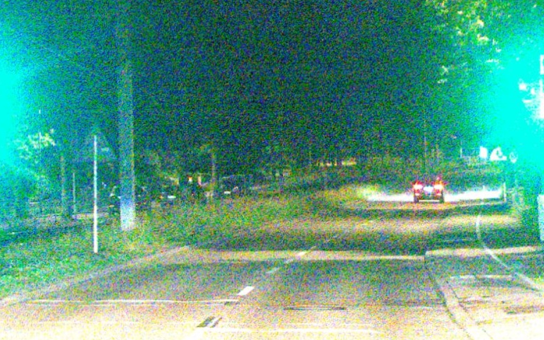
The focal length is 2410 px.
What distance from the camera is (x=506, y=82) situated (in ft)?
196

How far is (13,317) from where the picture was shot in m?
29.0

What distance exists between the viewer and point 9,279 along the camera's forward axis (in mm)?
36738

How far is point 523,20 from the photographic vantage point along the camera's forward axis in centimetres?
5223

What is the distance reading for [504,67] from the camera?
59656mm

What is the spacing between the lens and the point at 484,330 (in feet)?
87.6
